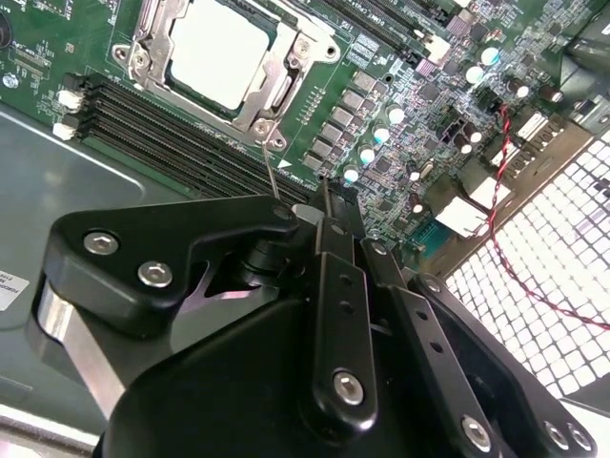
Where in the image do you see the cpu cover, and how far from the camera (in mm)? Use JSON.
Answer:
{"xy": [291, 69], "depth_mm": 188}

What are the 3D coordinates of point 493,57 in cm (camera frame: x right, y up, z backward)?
(8.8, 7.9, -17.4)

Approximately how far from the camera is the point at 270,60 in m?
0.18

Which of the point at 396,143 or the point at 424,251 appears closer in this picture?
the point at 396,143

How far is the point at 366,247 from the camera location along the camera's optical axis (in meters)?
0.12

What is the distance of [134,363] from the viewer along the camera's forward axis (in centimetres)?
6.6

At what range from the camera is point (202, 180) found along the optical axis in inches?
9.13

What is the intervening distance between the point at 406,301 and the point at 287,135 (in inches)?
5.55

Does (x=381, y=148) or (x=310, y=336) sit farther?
(x=381, y=148)

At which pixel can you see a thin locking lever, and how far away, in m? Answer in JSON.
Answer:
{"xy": [270, 166], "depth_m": 0.221}

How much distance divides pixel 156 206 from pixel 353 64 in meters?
0.14

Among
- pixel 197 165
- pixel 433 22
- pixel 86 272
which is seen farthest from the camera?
pixel 197 165

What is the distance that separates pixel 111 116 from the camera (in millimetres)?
212

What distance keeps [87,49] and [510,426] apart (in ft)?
0.79

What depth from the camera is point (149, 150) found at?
223mm

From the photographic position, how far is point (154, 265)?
74 millimetres

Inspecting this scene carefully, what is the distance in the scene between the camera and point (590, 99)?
16.6 centimetres

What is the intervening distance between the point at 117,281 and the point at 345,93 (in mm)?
156

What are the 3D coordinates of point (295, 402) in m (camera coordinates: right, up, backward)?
(-0.001, -0.030, -0.065)
